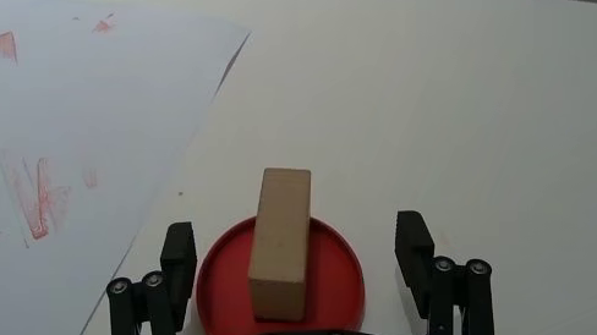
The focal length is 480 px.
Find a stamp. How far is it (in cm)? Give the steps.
Location: (280, 225)
Endpoints: (275, 321), (283, 168)
Span in pixels = √((283 − 275)² + (321 − 168)²) = 153 px
Actual span ≈ 5.3 cm
Depth = focal length × actual span / span in pixels = 480 × 5.3 / 153 = 16.6 cm
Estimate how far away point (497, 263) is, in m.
0.201
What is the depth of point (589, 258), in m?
0.201
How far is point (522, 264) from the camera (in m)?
0.200
